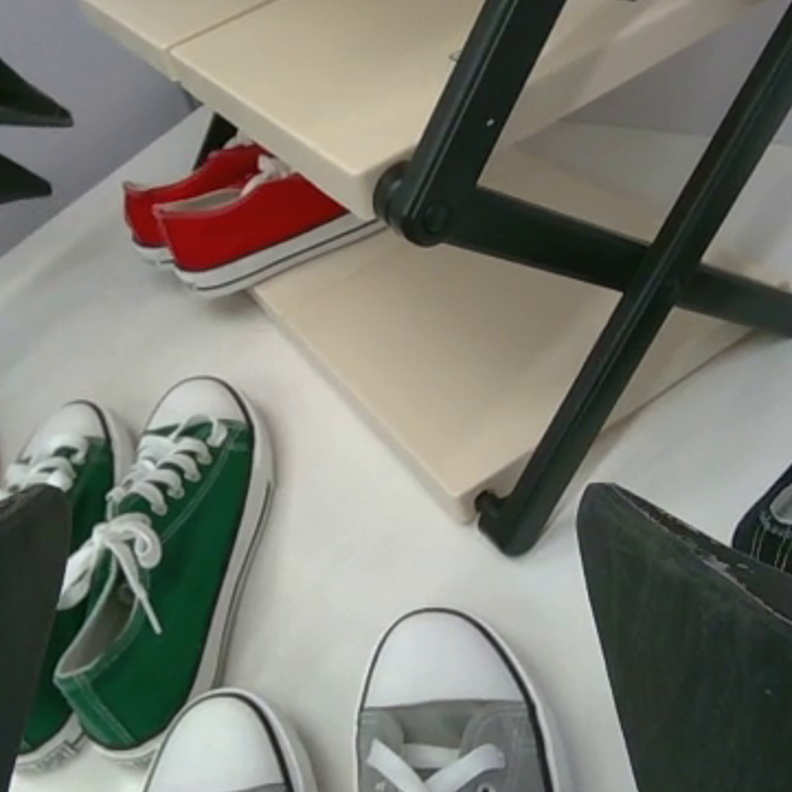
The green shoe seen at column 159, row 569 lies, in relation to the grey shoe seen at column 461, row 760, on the left side of it in the image.
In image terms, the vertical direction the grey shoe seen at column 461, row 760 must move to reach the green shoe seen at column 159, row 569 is up.
